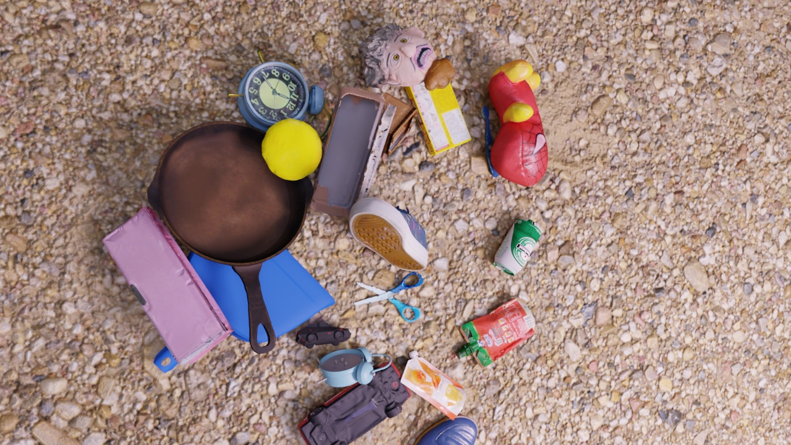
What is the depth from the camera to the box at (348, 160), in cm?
88.7
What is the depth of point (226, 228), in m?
0.83
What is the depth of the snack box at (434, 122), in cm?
100.6
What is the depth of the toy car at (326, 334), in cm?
94.2
